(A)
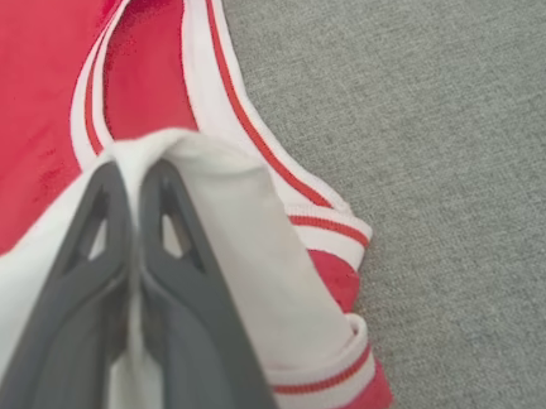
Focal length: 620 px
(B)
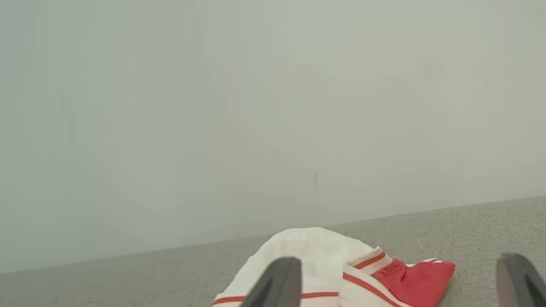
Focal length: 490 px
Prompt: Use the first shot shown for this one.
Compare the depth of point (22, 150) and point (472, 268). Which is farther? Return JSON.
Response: {"result": "point (22, 150)"}

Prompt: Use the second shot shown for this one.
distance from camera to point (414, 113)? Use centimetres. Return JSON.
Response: {"result_cm": 55.9}

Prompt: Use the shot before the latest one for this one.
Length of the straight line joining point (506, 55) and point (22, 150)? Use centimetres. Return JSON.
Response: {"result_cm": 17.3}

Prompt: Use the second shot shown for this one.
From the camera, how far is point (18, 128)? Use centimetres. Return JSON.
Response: {"result_cm": 70.2}

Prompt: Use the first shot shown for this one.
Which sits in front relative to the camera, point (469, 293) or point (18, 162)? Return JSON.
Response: {"result": "point (469, 293)"}

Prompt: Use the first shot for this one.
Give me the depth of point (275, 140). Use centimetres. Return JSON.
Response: {"result_cm": 21.0}

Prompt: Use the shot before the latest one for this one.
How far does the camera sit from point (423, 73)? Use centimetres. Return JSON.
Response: {"result_cm": 21.7}

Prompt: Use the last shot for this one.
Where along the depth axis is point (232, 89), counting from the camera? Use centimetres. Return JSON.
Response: {"result_cm": 61.3}

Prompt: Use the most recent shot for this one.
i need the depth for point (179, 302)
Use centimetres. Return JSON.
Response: {"result_cm": 37.7}

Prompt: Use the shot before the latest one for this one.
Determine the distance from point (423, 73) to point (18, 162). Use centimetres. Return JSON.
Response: {"result_cm": 14.8}

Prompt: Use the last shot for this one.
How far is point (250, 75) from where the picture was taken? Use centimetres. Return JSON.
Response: {"result_cm": 60.2}

